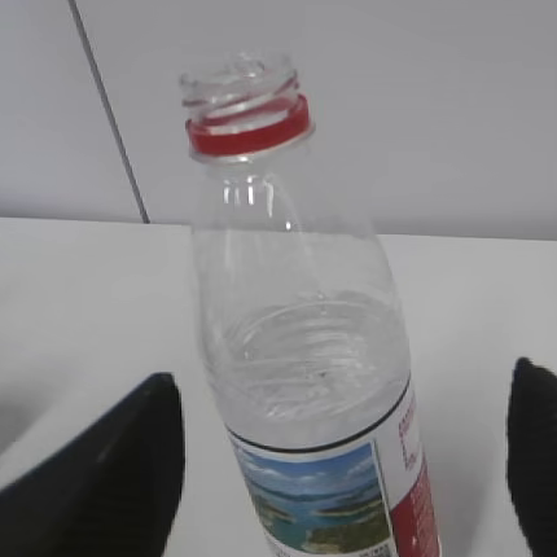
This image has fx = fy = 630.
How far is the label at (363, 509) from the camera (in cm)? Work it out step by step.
True size ≈ 5.6 cm
Edge pixels: (267, 537), (429, 491)
Size in pixels = √((429 - 267)² + (537 - 491)²) = 168 px
Distance = focal length × true size / size in pixels = 630 × 5.6 / 168 = 21.0 cm
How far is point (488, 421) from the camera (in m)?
0.34
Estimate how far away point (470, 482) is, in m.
0.31
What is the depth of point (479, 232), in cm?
52.7
